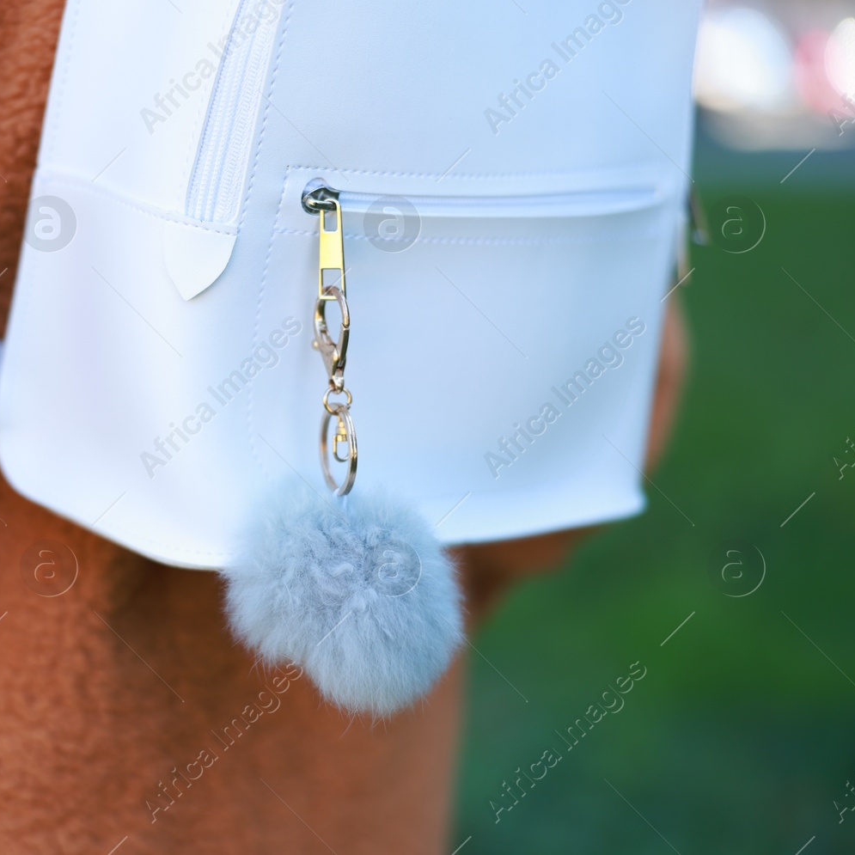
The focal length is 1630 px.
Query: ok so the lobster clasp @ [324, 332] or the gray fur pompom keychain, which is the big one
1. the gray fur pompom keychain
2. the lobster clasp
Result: 1.
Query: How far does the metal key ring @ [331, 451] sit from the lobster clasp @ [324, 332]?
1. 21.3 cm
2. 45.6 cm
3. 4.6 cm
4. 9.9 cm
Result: 3.
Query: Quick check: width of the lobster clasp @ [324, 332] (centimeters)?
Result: 1.1 cm
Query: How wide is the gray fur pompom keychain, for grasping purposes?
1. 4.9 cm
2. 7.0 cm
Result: 2.
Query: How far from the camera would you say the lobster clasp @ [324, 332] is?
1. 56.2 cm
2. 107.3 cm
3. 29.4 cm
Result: 1.
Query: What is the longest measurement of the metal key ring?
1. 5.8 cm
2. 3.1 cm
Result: 2.
